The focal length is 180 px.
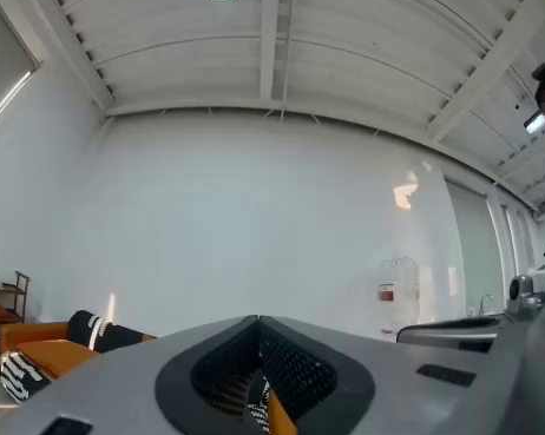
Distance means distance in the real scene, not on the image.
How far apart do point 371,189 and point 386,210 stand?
238 millimetres

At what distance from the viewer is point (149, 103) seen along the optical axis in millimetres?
1547

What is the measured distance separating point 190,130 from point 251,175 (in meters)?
0.891

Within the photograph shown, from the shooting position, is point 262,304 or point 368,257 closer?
point 262,304

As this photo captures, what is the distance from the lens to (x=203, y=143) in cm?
160.5

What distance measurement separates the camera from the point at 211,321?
103.0 cm

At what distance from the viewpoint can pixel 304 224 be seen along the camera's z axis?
135.9 cm

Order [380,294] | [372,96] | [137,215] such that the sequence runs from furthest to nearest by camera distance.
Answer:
[372,96]
[137,215]
[380,294]

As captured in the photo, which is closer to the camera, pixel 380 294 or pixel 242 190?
pixel 380 294

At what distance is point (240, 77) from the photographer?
1548 mm

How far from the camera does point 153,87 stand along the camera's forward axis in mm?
1556

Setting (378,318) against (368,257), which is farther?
(368,257)

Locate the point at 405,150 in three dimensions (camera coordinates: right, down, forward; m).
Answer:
(1.595, -0.822, 1.839)

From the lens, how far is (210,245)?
1232 mm

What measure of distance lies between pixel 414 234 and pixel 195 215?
193.0 cm

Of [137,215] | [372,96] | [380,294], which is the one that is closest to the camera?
[380,294]

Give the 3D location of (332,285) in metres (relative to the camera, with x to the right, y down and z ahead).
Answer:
(0.432, 0.486, 1.197)

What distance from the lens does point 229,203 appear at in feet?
4.525

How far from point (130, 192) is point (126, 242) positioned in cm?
47.8

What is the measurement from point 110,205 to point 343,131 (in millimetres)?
2477

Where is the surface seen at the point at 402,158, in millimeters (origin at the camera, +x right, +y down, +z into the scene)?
(1487, -686, 1770)

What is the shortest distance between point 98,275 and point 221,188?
4.213 ft

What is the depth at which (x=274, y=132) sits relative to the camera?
1.718 metres
